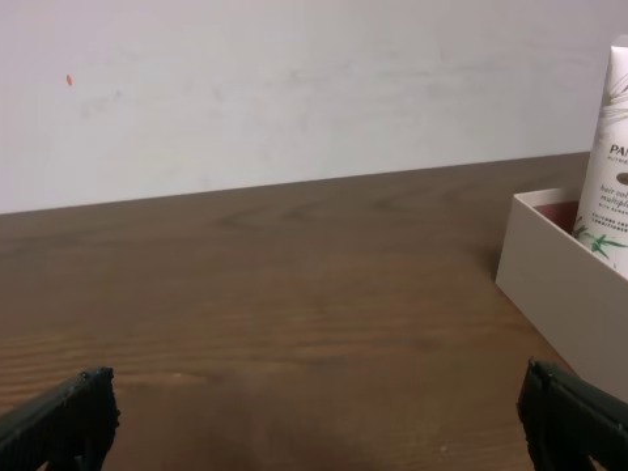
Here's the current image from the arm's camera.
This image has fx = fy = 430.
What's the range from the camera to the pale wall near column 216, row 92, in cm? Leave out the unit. 54.4
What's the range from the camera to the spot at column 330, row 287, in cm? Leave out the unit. 40.7
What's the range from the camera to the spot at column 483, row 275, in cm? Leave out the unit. 41.2
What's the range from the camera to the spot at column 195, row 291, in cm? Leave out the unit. 41.2
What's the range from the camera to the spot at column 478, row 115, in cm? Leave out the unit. 62.0
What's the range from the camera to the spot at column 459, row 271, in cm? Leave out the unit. 41.8
